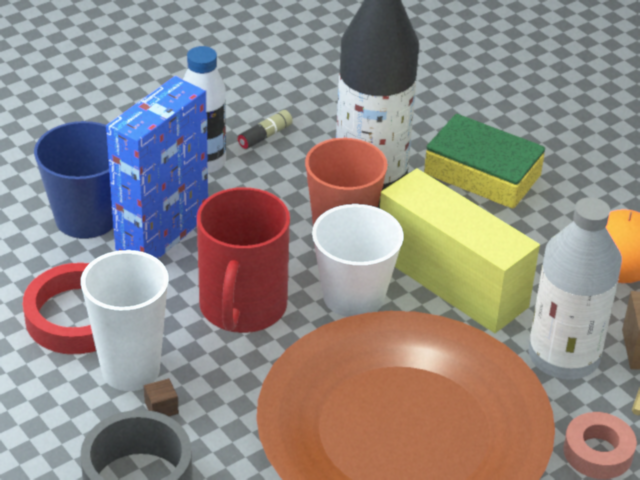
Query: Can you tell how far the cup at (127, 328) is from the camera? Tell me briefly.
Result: Estimated at 1.36 metres.
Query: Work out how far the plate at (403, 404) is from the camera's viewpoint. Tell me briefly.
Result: 1.42 metres.
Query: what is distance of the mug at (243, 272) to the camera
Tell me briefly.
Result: Estimated at 1.43 metres.
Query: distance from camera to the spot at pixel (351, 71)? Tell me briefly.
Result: 1.51 metres.
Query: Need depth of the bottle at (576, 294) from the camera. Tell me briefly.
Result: That's 1.38 metres.
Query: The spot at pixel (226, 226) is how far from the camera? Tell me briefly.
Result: Maybe 1.50 metres.
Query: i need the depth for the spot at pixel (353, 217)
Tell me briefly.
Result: Maybe 1.51 metres.
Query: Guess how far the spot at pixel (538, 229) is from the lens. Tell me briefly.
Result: That's 1.61 metres.
